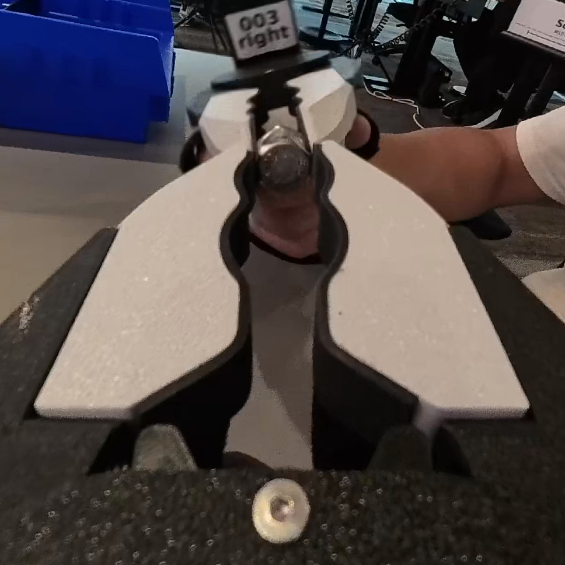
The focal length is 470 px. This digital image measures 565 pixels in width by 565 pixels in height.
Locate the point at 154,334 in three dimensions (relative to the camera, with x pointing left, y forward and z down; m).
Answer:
(0.020, 0.076, 0.007)

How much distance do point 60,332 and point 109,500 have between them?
0.098 ft

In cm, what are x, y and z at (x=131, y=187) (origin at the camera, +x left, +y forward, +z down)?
(11.9, 36.3, -7.8)

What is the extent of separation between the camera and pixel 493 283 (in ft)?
0.273

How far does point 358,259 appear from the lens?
0.088 m

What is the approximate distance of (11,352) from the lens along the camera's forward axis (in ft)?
0.242

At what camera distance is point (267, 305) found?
30.5 cm

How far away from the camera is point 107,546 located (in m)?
0.053

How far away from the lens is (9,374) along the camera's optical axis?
71 mm

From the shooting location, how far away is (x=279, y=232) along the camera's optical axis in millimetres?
270

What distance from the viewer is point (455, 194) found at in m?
0.443

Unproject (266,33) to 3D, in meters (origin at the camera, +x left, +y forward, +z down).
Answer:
(0.010, 0.262, -0.153)

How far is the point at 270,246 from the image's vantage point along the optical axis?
0.309m
